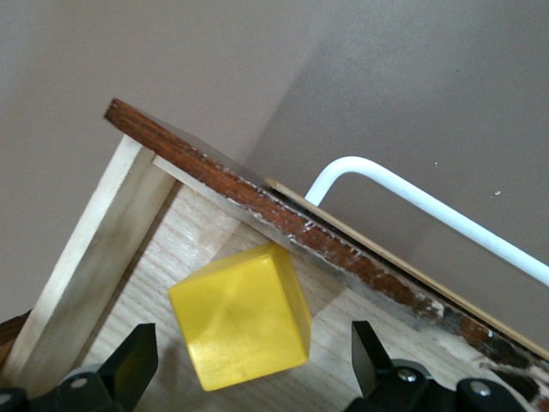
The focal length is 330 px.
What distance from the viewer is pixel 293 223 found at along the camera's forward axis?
0.11 m

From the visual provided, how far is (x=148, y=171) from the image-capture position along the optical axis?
0.506ft

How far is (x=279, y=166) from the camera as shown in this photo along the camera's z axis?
11.44 inches

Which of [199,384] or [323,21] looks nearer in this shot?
[199,384]

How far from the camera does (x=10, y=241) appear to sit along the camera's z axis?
0.34 metres

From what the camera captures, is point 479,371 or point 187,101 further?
point 187,101

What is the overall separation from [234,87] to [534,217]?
0.890 ft

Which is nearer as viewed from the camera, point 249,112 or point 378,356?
point 378,356

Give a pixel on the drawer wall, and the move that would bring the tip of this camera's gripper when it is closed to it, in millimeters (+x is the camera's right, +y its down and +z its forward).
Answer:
(95, 257), offset (-75, -36, -8)

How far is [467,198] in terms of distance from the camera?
0.27 m

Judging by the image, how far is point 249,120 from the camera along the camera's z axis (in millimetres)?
292

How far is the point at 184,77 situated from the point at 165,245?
0.572 feet

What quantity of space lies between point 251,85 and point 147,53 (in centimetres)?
10.2

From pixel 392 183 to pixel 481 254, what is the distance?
0.606 ft

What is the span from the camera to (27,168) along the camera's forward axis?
33.1 cm

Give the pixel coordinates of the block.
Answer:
(241, 312)

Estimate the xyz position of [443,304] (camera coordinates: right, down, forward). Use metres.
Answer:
(0.057, 0.033, 0.112)

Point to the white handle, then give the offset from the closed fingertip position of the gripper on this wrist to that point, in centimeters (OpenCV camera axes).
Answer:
(413, 199), offset (6.9, -6.3, -2.2)

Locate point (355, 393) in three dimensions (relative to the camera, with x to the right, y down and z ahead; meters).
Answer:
(0.044, 0.104, 0.183)

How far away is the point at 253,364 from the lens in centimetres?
13.8
